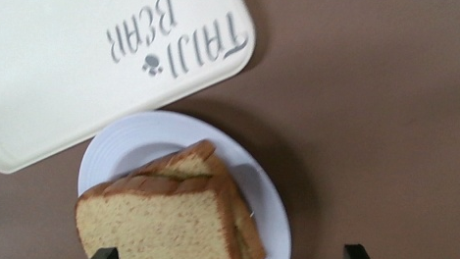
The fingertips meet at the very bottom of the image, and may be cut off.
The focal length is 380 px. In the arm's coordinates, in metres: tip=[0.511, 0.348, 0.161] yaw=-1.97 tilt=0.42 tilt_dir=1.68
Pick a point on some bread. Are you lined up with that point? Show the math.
Bread: at (170, 227)
Going straight down, the gripper lands at: (315, 126)
Offset right in the image ~ -0.094 m
Offset up in the image ~ -0.067 m
Image right, in the arm's axes = (cos(yaw), sin(yaw)) = (cos(-1.97), sin(-1.97)) = (-0.389, -0.921)
Image up, in the arm's axes = (-sin(yaw), cos(yaw)) = (0.921, -0.389)
Move = offset right * image right + offset up * image up = -0.094 * (-0.389, -0.921) + (-0.067) * (0.921, -0.389) = (-0.025, 0.113) m
New position = tip + move = (0.511, 0.348) + (-0.025, 0.113) = (0.486, 0.461) m
Distance to move = sqrt((-0.025)**2 + 0.113**2) = 0.116 m
Lined up (within 0.02 m)? 0.116 >= 0.02, so no
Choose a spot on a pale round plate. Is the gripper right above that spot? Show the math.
Pale round plate: at (141, 136)
Going straight down, the gripper lands at: (315, 126)
Offset right in the image ~ -0.148 m
Offset up in the image ~ -0.016 m
Image right, in the arm's axes = (cos(yaw), sin(yaw)) = (cos(-1.97), sin(-1.97)) = (-0.389, -0.921)
Image up, in the arm's axes = (-sin(yaw), cos(yaw)) = (0.921, -0.389)
Move = offset right * image right + offset up * image up = -0.148 * (-0.389, -0.921) + (-0.016) * (0.921, -0.389) = (0.043, 0.143) m
New position = tip + move = (0.511, 0.348) + (0.043, 0.143) = (0.554, 0.491) m
Distance to move = sqrt(0.043**2 + 0.143**2) = 0.149 m
Lined up (within 0.02 m)? 0.149 >= 0.02, so no
